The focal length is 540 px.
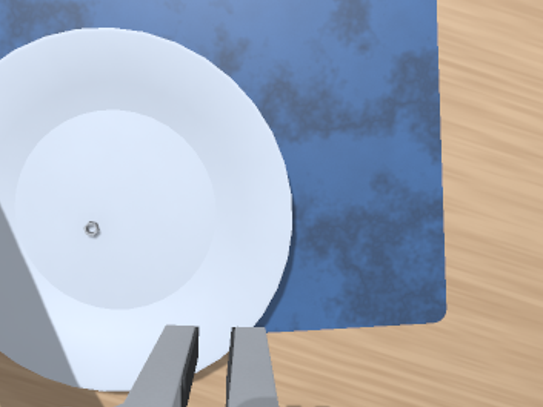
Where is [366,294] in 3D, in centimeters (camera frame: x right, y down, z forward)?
(7.2, 6.8, 41.9)

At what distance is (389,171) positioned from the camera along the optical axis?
0.404m

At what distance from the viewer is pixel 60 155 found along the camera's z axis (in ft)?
1.297

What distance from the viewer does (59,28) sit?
1.260 ft

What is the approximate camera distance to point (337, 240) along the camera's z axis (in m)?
0.412

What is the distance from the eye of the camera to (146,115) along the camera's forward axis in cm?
39.1

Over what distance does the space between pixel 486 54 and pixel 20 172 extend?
1.149 feet

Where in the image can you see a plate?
(122, 171)

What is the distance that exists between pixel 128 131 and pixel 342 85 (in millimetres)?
159

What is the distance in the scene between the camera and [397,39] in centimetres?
38.8

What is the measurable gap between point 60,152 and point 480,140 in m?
0.308

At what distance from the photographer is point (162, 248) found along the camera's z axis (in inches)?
16.05

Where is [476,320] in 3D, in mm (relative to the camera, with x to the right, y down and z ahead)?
(154, 88, 424)

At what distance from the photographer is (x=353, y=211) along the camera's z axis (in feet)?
1.341
